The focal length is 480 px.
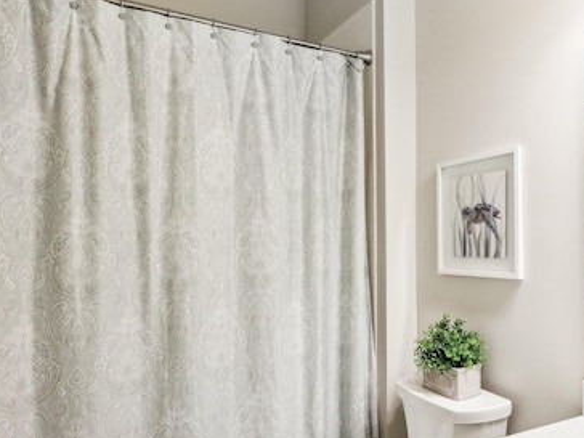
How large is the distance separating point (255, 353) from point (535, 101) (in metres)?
1.19

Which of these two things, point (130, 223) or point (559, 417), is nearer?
point (559, 417)

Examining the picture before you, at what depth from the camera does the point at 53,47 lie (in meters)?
1.50

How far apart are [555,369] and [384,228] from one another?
2.57 ft

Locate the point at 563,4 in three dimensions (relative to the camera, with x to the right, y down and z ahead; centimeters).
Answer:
(73, -58, 120)

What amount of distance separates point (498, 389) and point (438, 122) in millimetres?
940

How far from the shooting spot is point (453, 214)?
1.61 m

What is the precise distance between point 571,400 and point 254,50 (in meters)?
1.48

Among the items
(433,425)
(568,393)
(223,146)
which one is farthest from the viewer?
(223,146)

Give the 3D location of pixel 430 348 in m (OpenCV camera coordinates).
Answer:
(0.44, 0.41, 1.46)

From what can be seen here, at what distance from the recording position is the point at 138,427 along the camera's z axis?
4.96 feet

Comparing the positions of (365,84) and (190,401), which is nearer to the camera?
(190,401)

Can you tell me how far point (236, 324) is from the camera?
5.35 ft

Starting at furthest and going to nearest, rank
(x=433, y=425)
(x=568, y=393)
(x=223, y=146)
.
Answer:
(x=223, y=146)
(x=433, y=425)
(x=568, y=393)

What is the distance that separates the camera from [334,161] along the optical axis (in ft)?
5.94

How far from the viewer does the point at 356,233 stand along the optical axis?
1.80 meters

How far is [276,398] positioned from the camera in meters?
1.65

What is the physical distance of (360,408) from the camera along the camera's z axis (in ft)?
5.70

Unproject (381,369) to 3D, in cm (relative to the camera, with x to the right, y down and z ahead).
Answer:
(34, 58, 179)

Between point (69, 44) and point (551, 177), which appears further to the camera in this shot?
point (69, 44)

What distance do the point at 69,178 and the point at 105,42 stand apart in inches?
16.3

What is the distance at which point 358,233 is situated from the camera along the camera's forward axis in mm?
1800

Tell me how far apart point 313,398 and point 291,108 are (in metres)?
1.04
